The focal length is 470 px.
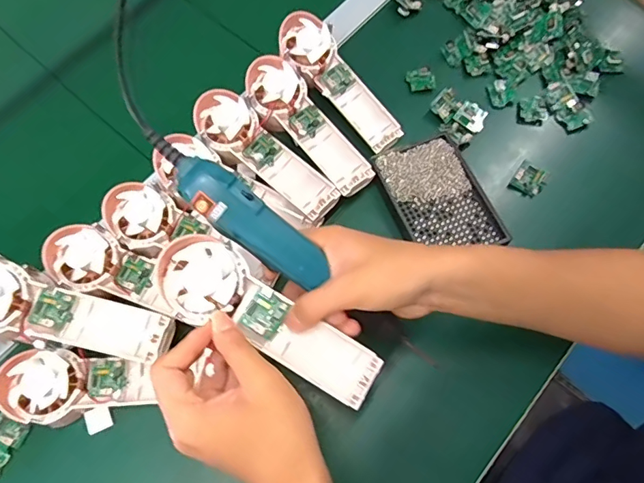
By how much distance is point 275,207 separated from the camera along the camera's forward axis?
49.4 centimetres

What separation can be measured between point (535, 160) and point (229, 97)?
337mm

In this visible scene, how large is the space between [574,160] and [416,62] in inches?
8.39

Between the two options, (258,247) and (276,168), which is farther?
(276,168)

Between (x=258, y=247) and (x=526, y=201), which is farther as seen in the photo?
(x=526, y=201)

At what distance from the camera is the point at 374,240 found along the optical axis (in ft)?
1.180

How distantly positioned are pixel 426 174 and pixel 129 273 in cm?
30.8

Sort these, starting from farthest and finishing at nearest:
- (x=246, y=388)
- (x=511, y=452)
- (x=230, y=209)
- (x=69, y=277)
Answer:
1. (x=511, y=452)
2. (x=69, y=277)
3. (x=230, y=209)
4. (x=246, y=388)

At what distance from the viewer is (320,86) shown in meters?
0.520

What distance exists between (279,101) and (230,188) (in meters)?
0.207

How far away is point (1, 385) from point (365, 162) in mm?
381

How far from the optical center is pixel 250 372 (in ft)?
1.027

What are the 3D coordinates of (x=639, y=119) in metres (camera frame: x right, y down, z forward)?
(0.360, -0.138, 0.536)

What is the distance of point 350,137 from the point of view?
50.2cm

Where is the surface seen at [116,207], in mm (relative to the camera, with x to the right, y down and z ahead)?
(-197, -32, 455)

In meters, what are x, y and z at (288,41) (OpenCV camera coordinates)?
(-0.038, -0.224, 0.530)

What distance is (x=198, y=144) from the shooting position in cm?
47.8

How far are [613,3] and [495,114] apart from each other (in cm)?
23.0

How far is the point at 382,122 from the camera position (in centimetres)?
52.0

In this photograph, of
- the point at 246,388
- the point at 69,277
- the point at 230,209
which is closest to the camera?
the point at 246,388

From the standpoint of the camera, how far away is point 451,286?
0.343 m

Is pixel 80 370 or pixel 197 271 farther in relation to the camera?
pixel 80 370

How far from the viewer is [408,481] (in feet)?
1.353
